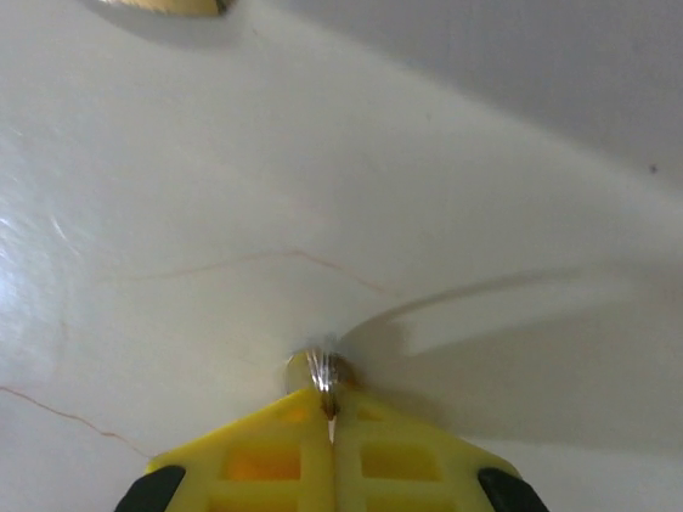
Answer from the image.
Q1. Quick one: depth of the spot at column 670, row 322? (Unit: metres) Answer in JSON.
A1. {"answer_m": 0.074}

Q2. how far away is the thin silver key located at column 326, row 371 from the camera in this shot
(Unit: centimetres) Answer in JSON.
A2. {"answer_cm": 9.3}

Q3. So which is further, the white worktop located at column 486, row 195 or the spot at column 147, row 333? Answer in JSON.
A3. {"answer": "spot at column 147, row 333"}

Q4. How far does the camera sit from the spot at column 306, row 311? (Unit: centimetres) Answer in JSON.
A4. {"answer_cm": 9.0}

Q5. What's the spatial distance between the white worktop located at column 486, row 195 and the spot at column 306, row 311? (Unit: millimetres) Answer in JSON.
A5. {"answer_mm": 39}

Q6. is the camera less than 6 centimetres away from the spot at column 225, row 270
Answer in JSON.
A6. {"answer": false}

